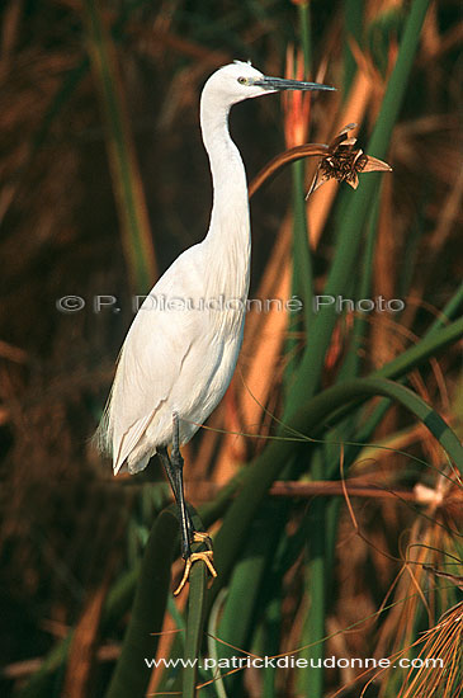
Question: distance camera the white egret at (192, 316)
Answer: approximately 46.6 inches

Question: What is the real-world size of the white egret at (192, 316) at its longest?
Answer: approximately 21.3 inches

